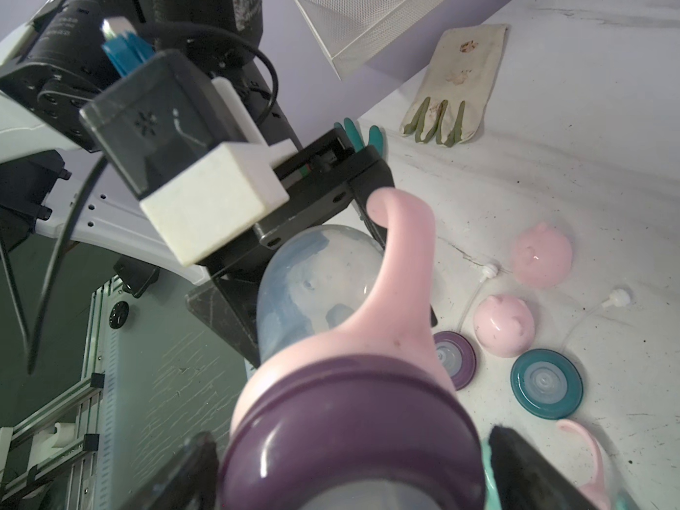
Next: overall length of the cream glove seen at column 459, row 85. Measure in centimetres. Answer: Approx. 23.6 centimetres.
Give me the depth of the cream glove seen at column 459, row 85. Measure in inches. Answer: Approx. 23.0 inches.
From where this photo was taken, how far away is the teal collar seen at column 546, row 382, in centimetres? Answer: Approx. 34.5 centimetres.
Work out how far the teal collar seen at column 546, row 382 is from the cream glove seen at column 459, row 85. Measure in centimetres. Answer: Approx. 47.4 centimetres.
